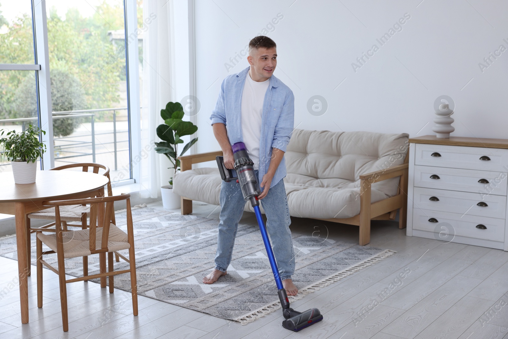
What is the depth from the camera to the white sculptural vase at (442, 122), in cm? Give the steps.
Edge pixels: (443, 103), (443, 138)
Physical span across the line of sight: about 25.8 cm
Apparent span = 138 - 103 = 35 px
Focal length: about 500 px
Depth = focal length * physical span / apparent span = 500 * 25.8 / 35 = 368.6 cm
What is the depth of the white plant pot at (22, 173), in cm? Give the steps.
Edge pixels: (12, 172), (36, 172)
Physical span across the line of sight: about 12.1 cm
Apparent span = 36 - 12 = 24 px
Depth = focal length * physical span / apparent span = 500 * 12.1 / 24 = 252.1 cm
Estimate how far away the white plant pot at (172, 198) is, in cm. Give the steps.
Edge pixels: (170, 184), (170, 209)
Physical span across the line of sight: about 23.6 cm
Apparent span = 209 - 184 = 25 px
Depth = focal length * physical span / apparent span = 500 * 23.6 / 25 = 472.0 cm
